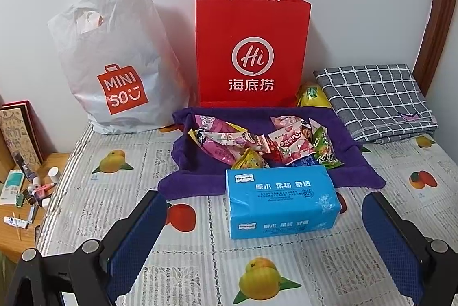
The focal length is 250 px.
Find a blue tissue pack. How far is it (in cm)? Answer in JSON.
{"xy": [269, 201], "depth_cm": 31.6}
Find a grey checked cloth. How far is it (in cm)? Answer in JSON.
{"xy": [380, 104], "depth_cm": 61.2}
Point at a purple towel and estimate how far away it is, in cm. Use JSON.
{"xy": [199, 174], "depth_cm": 37.2}
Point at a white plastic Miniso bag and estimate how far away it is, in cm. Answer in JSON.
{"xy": [118, 60], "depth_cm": 38.9}
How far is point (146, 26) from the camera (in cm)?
38.0
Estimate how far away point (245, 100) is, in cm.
54.8
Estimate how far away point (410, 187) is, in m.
0.425
